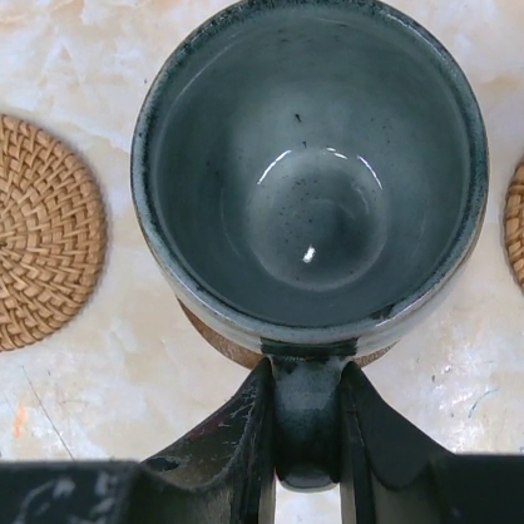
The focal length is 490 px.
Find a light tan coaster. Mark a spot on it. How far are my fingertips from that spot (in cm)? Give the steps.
Where the fingertips would meet: at (313, 371), depth: about 14.9 cm
Light tan coaster: at (15, 213), depth: about 19.6 cm
Forward = object depth - fingertip depth = 19.6 - 14.9 = 4.7 cm
Right of the fingertips: about -12.1 cm
Down from the fingertips: about -5.7 cm
Straight-line distance = sqrt(forward^2 + right^2 + down^2) = sqrt(4.7^2 + (-12.1)^2 + (-5.7)^2) = 14.2 cm
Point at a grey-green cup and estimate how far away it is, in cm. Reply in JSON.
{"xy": [310, 149], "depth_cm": 13.1}
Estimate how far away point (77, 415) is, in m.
0.205
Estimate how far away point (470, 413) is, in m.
0.208
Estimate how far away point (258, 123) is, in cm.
12.5
